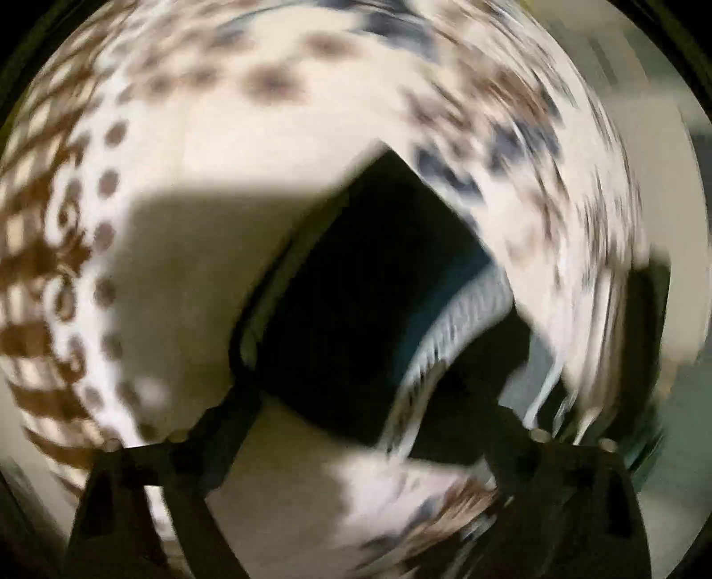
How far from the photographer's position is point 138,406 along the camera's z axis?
0.083 meters
